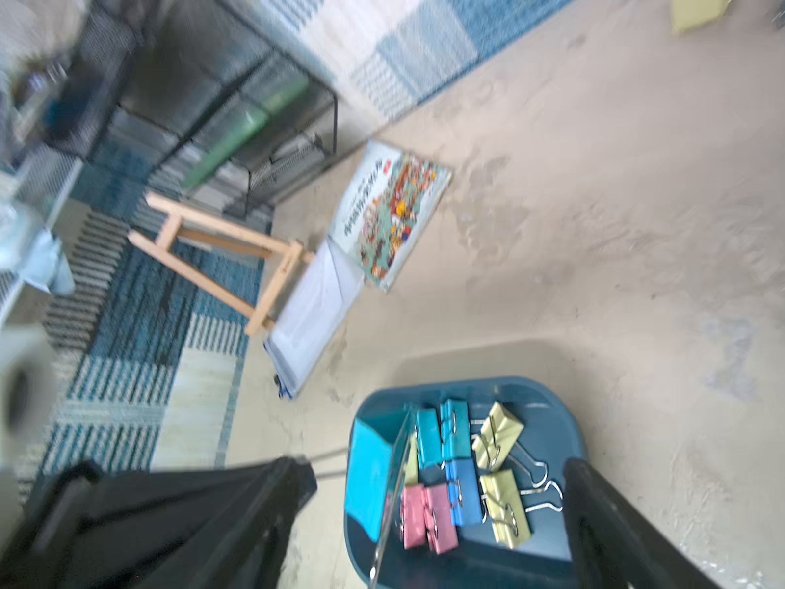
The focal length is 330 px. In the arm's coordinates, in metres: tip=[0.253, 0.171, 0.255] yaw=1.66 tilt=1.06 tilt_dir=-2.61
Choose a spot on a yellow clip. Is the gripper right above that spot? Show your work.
Yellow clip: at (501, 428)
Where the gripper would land: (613, 469)
Gap right in the image ≈ -0.085 m
Gap up in the image ≈ 0.032 m
Image right, in the arm's axes = (cos(yaw), sin(yaw)) = (cos(1.66), sin(1.66)) = (-0.089, 0.996)
Image up, in the arm's axes = (-sin(yaw), cos(yaw)) = (-0.996, -0.089)
Move = gap right · image right + gap up · image up = -0.085 · (-0.089, 0.996) + 0.032 · (-0.996, -0.089) = (-0.024, -0.088) m
New position = tip + move = (0.253, 0.171) + (-0.024, -0.088) = (0.229, 0.083) m
Length of the move = √((-0.024)² + (-0.088)²) = 0.091 m
Lined up (within 0.02 m)? 0.091 ≥ 0.02, so no
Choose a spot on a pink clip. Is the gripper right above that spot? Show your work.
Pink clip: at (442, 532)
Where the gripper would land: (613, 469)
Gap right in the image ≈ -0.161 m
Gap up in the image ≈ -0.055 m
Image right, in the arm's axes = (cos(yaw), sin(yaw)) = (cos(1.66), sin(1.66)) = (-0.089, 0.996)
Image up, in the arm's axes = (-sin(yaw), cos(yaw)) = (-0.996, -0.089)
Move = gap right · image right + gap up · image up = -0.161 · (-0.089, 0.996) + (-0.055) · (-0.996, -0.089) = (0.069, -0.155) m
New position = tip + move = (0.253, 0.171) + (0.069, -0.155) = (0.322, 0.016) m
Length of the move = √(0.069² + (-0.155)²) = 0.170 m
Lined up (within 0.02 m)? 0.170 ≥ 0.02, so no
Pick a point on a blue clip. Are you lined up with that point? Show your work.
Blue clip: at (461, 471)
Where the gripper would land: (613, 469)
Gap right in the image ≈ -0.134 m
Gap up in the image ≈ -0.004 m
Image right, in the arm's axes = (cos(yaw), sin(yaw)) = (cos(1.66), sin(1.66)) = (-0.089, 0.996)
Image up, in the arm's axes = (-sin(yaw), cos(yaw)) = (-0.996, -0.089)
Move = gap right · image right + gap up · image up = -0.134 · (-0.089, 0.996) + (-0.004) · (-0.996, -0.089) = (0.016, -0.133) m
New position = tip + move = (0.253, 0.171) + (0.016, -0.133) = (0.269, 0.038) m
Length of the move = √(0.016² + (-0.133)²) = 0.134 m
Lined up (within 0.02 m)? 0.134 ≥ 0.02, so no
